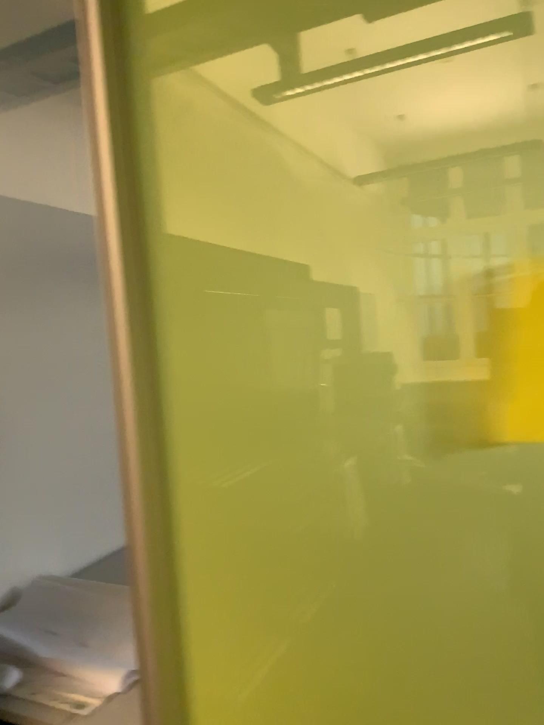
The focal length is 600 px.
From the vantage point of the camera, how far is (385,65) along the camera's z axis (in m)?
0.81

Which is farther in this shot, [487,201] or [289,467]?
[289,467]

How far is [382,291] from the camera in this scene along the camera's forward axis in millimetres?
836

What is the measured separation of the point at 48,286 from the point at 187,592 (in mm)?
1488

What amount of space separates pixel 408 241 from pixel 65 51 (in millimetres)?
1837

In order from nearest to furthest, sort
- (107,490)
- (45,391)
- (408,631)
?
(408,631)
(45,391)
(107,490)

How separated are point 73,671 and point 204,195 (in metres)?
1.25

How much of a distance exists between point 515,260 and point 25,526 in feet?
5.97

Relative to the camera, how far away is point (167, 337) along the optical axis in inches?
39.0

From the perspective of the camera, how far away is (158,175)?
0.98m

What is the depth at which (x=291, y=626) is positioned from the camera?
92 centimetres

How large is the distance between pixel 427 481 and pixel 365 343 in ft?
0.68

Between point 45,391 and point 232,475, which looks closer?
point 232,475

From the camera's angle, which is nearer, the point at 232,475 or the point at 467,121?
the point at 467,121

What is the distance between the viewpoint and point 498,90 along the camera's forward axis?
29.7 inches

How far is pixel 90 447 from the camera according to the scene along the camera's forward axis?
2.24 meters

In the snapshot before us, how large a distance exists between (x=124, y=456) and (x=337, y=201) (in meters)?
0.54

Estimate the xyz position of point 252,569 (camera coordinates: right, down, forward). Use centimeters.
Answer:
(-3, 34, 95)

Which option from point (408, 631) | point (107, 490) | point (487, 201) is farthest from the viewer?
point (107, 490)

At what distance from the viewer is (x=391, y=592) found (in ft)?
2.80

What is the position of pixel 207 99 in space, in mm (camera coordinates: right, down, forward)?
(-99, -398, 937)

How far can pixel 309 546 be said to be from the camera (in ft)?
2.97

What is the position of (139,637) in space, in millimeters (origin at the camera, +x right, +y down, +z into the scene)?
(-221, 474, 1009)
